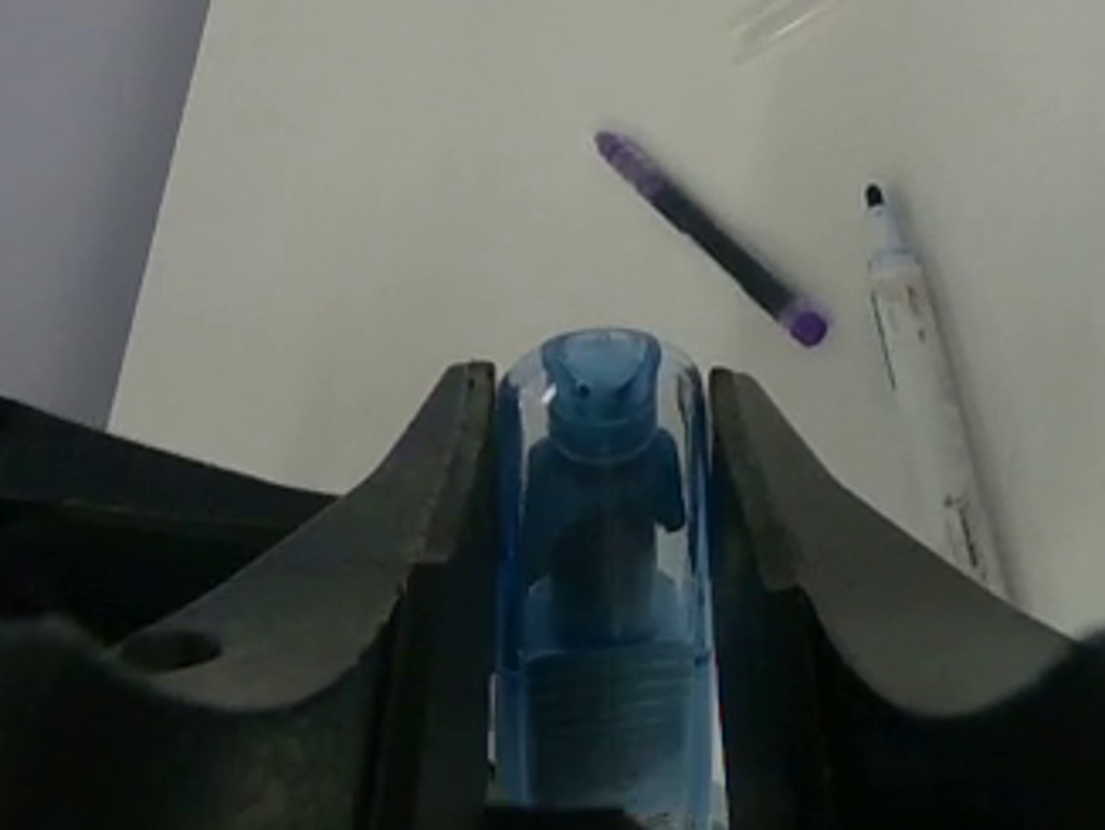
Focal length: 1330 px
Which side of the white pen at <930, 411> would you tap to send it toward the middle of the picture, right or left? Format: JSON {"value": "right"}
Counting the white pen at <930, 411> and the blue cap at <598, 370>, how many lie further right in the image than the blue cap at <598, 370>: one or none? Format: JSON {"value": "one"}
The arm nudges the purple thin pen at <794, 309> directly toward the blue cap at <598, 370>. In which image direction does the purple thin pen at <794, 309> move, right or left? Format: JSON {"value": "left"}
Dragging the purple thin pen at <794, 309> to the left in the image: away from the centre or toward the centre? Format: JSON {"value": "toward the centre"}
